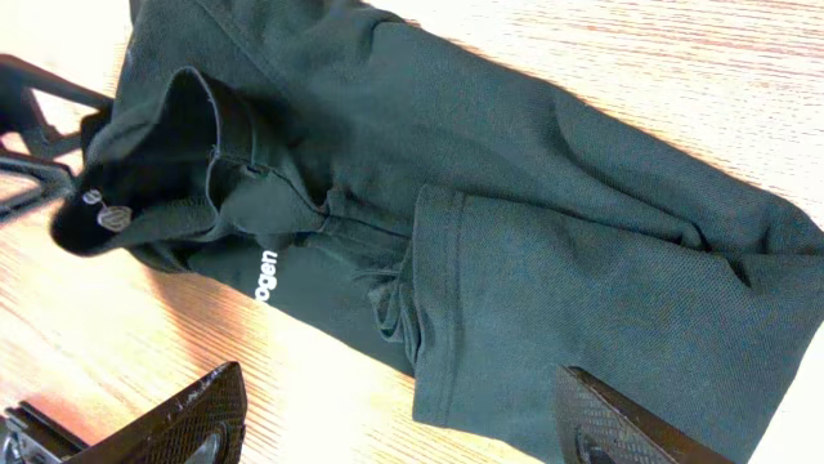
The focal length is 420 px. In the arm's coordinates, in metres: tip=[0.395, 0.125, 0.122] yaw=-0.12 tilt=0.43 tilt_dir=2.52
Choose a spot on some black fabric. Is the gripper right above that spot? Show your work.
Black fabric: at (507, 242)
Going straight down, the gripper lands at: (495, 259)
Offset right in the image ~ 0.004 m
Offset up in the image ~ 0.008 m
Image right, in the arm's axes = (cos(yaw), sin(yaw)) = (cos(-0.12), sin(-0.12)) = (0.993, -0.120)
Image up, in the arm's axes = (-sin(yaw), cos(yaw)) = (0.120, 0.993)
Move = offset right * image right + offset up * image up = 0.004 * (0.993, -0.120) + 0.008 * (0.120, 0.993) = (0.005, 0.007) m
Target = tip + move = (0.395, 0.125) + (0.005, 0.007) = (0.400, 0.132) m
Length of the move = sqrt(0.005**2 + 0.007**2) = 0.009 m
Lined up (within 0.02 m)? 0.009 < 0.02, so yes
